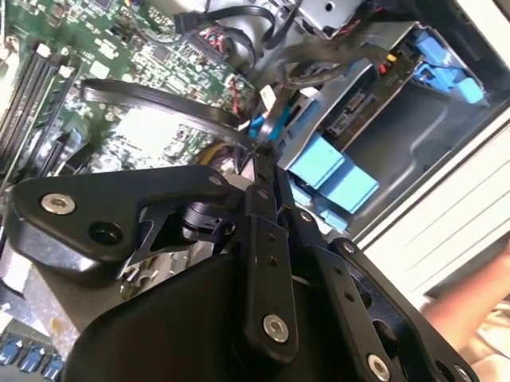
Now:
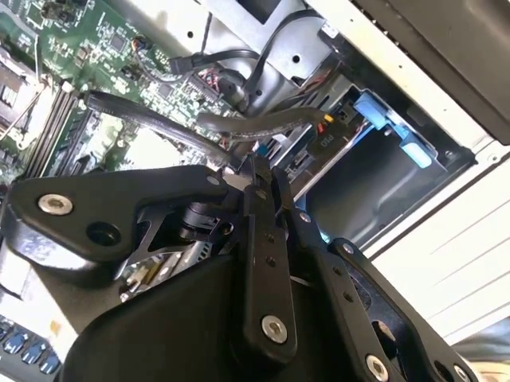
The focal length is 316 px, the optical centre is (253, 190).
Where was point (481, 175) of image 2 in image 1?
out of view
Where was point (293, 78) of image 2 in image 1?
[325, 28]
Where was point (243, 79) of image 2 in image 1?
[248, 39]
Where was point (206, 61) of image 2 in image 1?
[212, 18]
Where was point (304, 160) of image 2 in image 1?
[360, 104]
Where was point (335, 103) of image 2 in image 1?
[397, 42]
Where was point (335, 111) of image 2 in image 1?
[394, 52]
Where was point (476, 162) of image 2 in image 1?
out of view
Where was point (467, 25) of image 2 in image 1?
out of view
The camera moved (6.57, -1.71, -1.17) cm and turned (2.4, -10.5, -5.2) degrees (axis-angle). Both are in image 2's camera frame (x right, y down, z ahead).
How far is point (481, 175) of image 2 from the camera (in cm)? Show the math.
In image 1: out of view, so can't triangulate
Depth by eye ≈ 14.5 cm
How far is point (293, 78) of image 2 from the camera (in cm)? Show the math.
In image 1: (325, 28)
Lens distortion: small
With the camera's turn undone = (325, 28) rotated by (-2.4, 10.5, 5.2) degrees = (402, 45)
Parallax in x = 402 - 293 = 109 px
Pixels from centre = 402 - 253 = 149 px
Depth = (focal length · move right - pixels from centre · move ahead) / parallax = (316 · 6.57 - 149 · (-1.17)) / 109 = (2076.12 - (-174.33)) / 109 = 2250.45 / 109 = 20.6 cm
